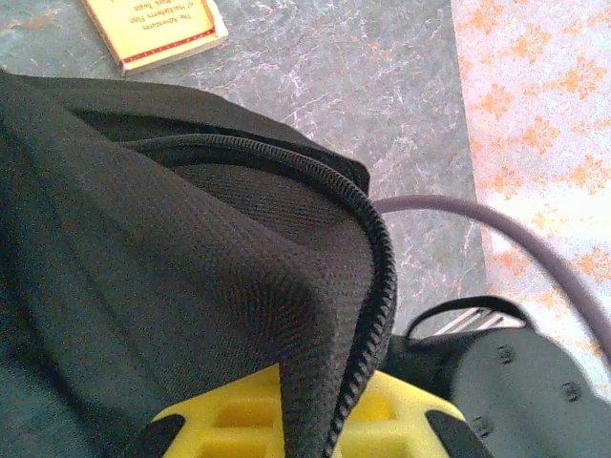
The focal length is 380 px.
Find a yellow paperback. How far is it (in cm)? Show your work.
Location: (158, 29)
Opposite edges: (102, 37), (226, 37)
Size in the image = 226 − 102 = 124 px
True size ≈ 10.9 cm
Depth = focal length × true size / size in the image = 380 × 10.9 / 124 = 33.4 cm
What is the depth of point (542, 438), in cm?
13.1
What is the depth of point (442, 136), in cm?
60.8
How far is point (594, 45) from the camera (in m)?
0.518
